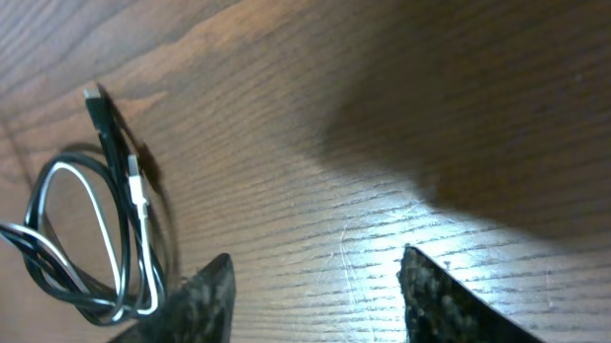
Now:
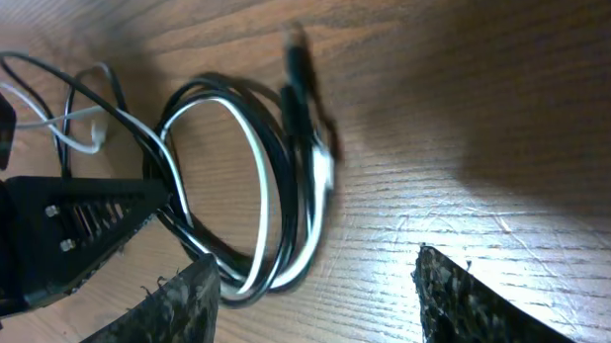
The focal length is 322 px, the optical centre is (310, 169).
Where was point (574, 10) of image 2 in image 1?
[254, 75]
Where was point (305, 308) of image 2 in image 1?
hidden
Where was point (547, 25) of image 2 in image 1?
[244, 86]
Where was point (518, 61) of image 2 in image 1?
[237, 112]
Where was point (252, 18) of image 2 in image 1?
[79, 97]
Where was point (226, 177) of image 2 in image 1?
[92, 229]
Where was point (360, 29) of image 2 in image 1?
[146, 99]
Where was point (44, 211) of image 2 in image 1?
out of view
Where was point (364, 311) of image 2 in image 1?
hidden
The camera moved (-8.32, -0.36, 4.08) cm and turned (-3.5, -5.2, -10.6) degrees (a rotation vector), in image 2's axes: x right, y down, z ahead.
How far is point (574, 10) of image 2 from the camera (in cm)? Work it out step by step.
In image 1: (254, 75)
Lens distortion: small
Corrected for the turn = (254, 75) rotated by (3.5, 5.2, 10.6) degrees = (303, 48)
Parallax in x = 303 - 574 = -271 px
Pixels from centre = 303 - 310 = -7 px
Depth = (focal length × move right - pixels from centre × move ahead) / parallax = (322 × (-8.32) - (-7) × 4.08) / (-271) = (-2679.04 - (-28.56)) / (-271) = -2650.48 / (-271) = 9.8 cm
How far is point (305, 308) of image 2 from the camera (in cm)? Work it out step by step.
In image 1: hidden, so can't triangulate
Depth by eye ≈ 17.7 cm
